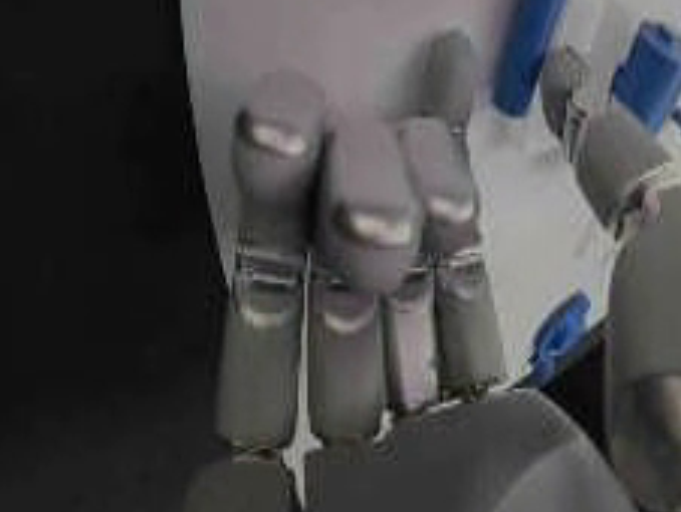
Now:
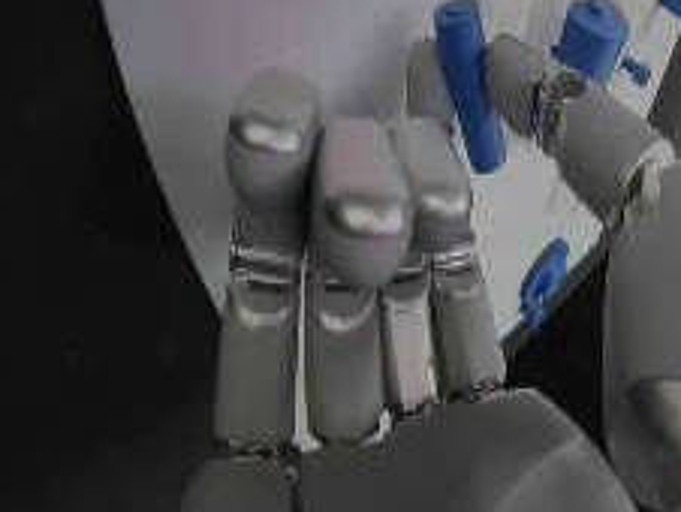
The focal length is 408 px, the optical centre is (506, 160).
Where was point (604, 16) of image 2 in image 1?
[673, 42]
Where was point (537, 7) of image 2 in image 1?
[607, 20]
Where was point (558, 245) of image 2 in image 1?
[580, 299]
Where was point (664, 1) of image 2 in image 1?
out of view
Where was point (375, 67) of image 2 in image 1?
[429, 29]
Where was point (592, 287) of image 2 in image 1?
[599, 362]
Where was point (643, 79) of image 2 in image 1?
out of view
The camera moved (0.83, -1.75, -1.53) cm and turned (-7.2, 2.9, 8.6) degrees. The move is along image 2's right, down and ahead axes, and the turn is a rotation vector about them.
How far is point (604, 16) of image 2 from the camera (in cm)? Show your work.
Match in image 1: (673, 42)
Lens distortion: too large to triangulate
Estimated depth ≈ 16.6 cm
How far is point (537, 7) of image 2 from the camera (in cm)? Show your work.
Match in image 1: (607, 20)
Lens distortion: too large to triangulate
Estimated depth ≈ 17.6 cm
